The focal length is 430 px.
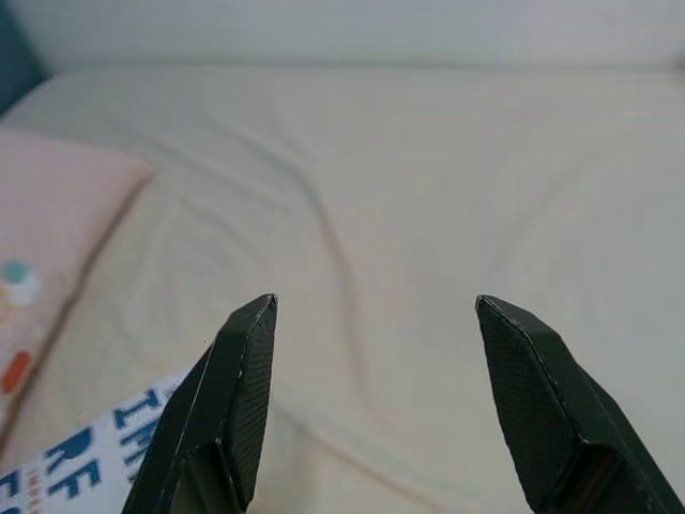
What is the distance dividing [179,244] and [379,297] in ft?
0.87

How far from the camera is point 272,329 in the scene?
0.11m

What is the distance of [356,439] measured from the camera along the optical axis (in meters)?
0.39

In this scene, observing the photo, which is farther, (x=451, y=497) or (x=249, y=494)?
(x=451, y=497)

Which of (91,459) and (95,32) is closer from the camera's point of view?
(91,459)

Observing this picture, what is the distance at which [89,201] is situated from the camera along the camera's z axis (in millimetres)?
528

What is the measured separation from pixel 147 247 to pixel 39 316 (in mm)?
156

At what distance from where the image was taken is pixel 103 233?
0.53 m

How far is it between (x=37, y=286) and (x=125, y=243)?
0.14 meters

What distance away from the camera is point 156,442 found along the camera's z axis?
6.7cm

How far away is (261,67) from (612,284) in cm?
72.1

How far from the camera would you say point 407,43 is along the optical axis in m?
0.83

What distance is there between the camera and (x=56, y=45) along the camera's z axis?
883mm

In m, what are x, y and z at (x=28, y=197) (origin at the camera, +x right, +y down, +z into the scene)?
(-0.345, -0.062, 0.480)

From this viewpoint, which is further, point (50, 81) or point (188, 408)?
point (50, 81)

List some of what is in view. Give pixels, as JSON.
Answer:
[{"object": "sheet", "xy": [428, 182]}]

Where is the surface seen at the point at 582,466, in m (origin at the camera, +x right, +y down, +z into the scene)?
(0.038, 0.033, 0.068)

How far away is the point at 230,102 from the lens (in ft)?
2.62
